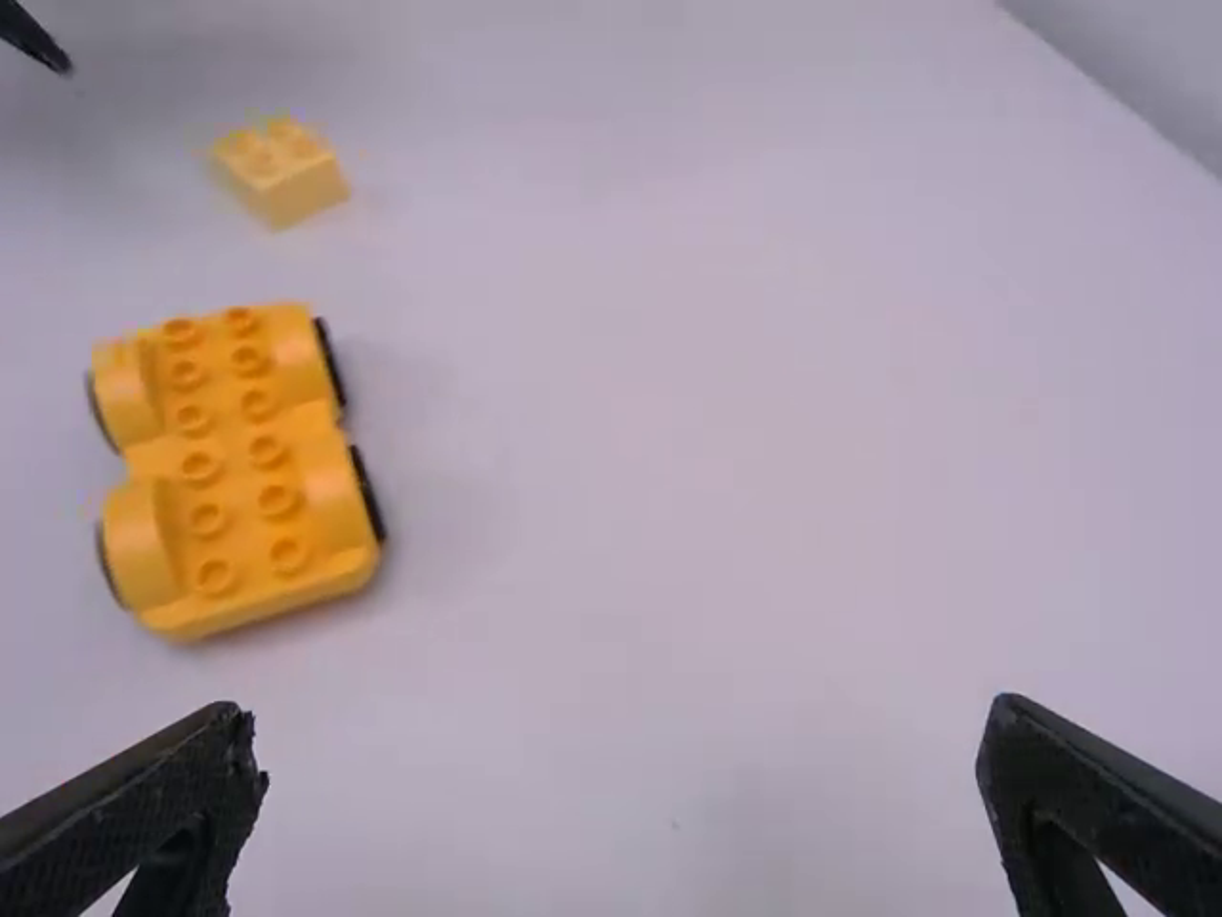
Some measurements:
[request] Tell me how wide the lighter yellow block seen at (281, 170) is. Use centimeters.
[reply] The lighter yellow block seen at (281, 170): about 3.6cm.
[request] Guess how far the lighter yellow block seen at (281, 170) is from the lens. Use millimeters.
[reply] It's about 256mm away.
